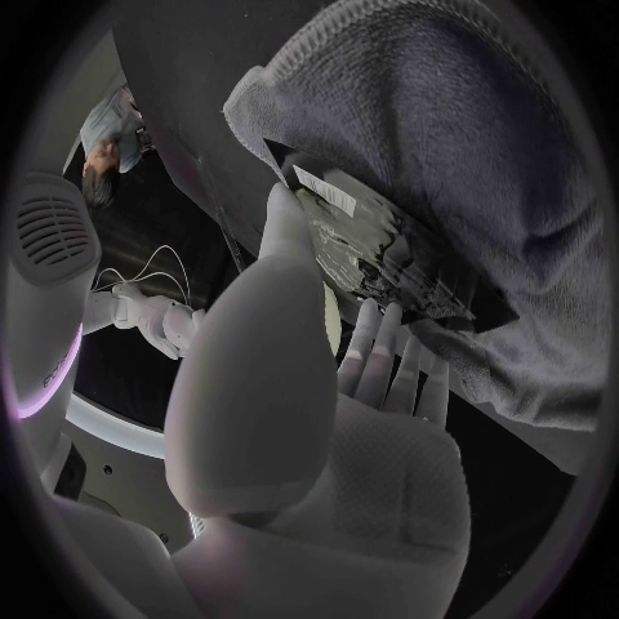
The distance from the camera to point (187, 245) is 87.4cm.
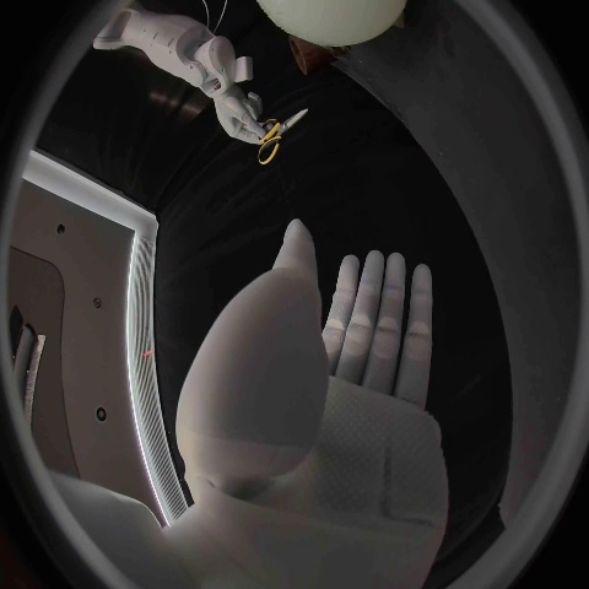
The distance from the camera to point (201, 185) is 95.1cm.
